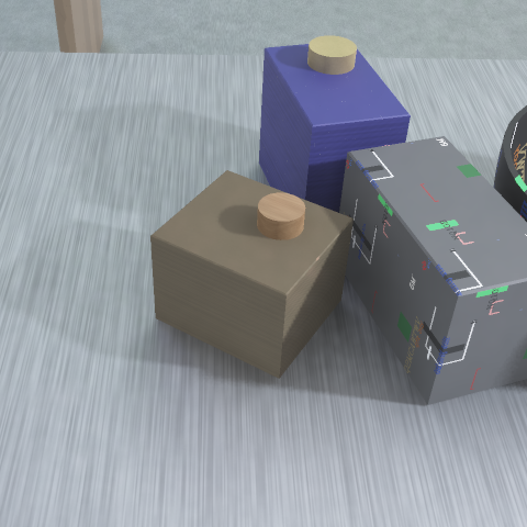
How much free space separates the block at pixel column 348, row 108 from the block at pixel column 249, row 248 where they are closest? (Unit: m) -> Roughly 0.020 m.
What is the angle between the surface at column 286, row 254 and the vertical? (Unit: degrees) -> Roughly 90 deg.
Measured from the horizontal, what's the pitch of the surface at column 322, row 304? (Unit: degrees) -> Roughly 90 deg.
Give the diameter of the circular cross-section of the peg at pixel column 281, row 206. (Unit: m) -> Roughly 0.018 m.
